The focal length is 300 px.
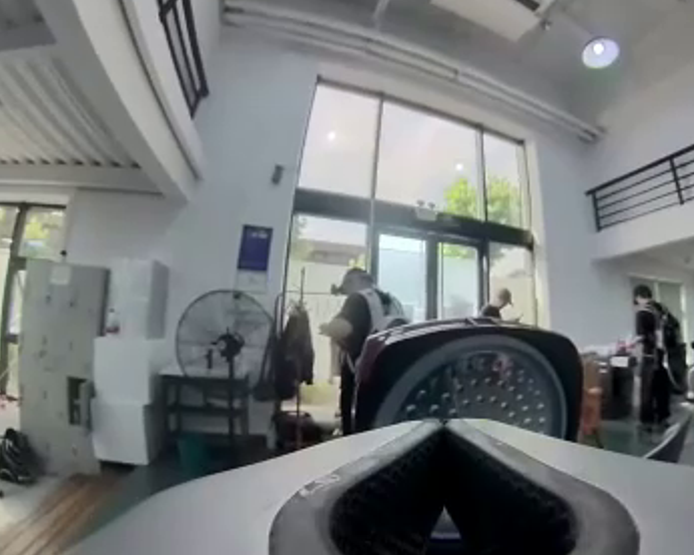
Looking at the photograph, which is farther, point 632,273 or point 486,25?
point 632,273

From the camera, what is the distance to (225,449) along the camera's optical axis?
2361 millimetres

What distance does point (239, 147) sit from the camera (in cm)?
319.2

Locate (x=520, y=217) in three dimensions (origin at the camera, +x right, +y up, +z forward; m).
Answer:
(2.656, 0.964, 4.148)

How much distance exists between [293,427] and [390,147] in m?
3.435

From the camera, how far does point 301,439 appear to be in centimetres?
256.2

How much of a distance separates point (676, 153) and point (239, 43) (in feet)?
19.916

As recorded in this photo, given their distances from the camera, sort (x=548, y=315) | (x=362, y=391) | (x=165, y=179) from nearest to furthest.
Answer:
1. (x=362, y=391)
2. (x=165, y=179)
3. (x=548, y=315)

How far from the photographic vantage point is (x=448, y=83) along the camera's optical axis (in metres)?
3.727

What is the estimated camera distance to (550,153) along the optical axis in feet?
13.402

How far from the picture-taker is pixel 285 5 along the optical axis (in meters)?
3.355

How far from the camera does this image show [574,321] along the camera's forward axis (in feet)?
11.941

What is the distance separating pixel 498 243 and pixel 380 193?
6.062 ft

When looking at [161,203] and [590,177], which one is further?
[590,177]

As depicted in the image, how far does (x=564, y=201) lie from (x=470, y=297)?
2414 mm

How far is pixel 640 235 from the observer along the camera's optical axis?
305.0cm

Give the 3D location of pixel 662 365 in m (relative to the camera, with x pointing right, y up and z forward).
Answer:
(3.171, -0.981, 1.985)

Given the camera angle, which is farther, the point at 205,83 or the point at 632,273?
the point at 632,273

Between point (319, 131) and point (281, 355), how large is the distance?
265.5cm

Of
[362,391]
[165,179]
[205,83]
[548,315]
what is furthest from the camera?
[548,315]

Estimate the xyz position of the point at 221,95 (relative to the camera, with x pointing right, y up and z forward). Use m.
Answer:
(-1.515, 2.018, 3.219)

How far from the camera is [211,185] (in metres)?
3.075

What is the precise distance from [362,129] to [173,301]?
9.624 feet
